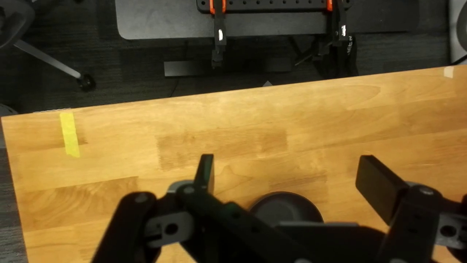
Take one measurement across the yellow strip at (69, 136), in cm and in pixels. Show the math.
True size ≈ 8.9 cm
Endpoints: (65, 112), (73, 156)
Size in the image = √((73 − 65)² + (156 − 112)²) = 45 px
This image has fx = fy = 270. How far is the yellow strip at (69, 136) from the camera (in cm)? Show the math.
Depth = focal length × true size / size in the image = 270 × 8.9 / 45 = 53.4 cm
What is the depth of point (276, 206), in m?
0.574
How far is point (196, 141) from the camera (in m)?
0.555
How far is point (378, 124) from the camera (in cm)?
60.2
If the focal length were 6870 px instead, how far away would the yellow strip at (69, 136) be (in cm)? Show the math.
Depth = focal length × true size / size in the image = 6870 × 8.9 / 45 = 1358.7 cm
